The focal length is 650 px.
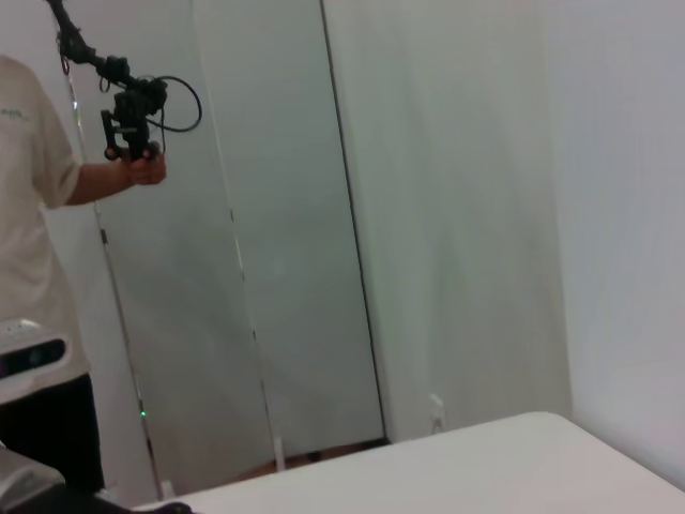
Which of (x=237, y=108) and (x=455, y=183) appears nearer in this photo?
(x=455, y=183)

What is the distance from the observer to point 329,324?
5.167ft

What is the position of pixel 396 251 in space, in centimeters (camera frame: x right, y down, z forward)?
(9.5, -1.6, 130.9)

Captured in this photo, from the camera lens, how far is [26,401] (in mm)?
1072

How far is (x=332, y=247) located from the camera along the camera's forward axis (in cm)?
153.2

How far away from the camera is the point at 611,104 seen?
0.568 metres

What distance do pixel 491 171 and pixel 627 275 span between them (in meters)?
0.381

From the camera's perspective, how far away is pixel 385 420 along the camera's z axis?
161.2 cm

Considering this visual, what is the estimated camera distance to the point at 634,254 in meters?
0.585

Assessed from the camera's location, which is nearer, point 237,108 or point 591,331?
point 591,331

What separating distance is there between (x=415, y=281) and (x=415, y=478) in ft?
2.047

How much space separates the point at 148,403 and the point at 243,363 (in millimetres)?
241

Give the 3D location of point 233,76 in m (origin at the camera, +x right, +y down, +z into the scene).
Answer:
(-0.251, -0.396, 1.414)

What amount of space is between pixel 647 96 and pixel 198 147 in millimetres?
1084

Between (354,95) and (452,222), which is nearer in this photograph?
(452,222)

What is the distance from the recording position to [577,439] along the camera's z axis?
0.708 meters

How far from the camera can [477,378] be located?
3.686ft

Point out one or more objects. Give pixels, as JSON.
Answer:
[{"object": "person", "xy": [32, 214]}]
